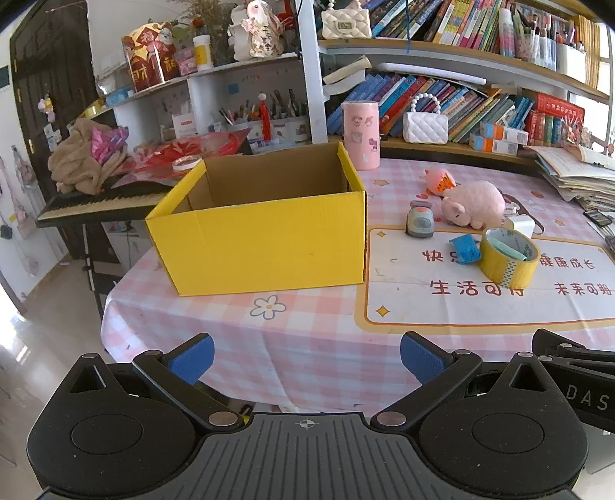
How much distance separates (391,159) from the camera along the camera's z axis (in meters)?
0.712

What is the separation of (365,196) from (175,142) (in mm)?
831

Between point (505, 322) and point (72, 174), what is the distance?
1314 millimetres

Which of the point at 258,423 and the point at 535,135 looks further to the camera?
the point at 535,135

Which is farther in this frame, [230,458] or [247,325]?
[247,325]

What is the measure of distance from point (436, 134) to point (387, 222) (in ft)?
1.384

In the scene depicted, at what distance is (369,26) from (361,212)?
618mm

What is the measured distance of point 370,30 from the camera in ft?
1.738

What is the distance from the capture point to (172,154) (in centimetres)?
74.6

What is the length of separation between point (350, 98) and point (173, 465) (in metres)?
0.874

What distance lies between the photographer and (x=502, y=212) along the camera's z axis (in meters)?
0.376

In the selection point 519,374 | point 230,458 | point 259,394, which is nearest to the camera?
point 230,458

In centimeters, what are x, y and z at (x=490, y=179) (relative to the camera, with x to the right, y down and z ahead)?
(45.8, -21.8, 59.3)

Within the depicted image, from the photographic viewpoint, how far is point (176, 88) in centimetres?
97.3

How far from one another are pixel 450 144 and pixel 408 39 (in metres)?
0.324

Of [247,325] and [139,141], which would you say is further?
[139,141]

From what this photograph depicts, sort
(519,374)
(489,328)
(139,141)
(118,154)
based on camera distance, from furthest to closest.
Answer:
(139,141) > (118,154) > (489,328) > (519,374)

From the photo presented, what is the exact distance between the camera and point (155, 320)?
352mm

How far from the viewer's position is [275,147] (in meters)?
0.863

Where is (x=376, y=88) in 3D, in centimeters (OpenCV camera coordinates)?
(19.3, -50.2, 68.4)

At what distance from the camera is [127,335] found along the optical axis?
40.8 centimetres

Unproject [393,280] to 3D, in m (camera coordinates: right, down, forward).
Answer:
(0.105, 0.018, 0.344)

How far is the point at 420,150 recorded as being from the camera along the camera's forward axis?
0.708m
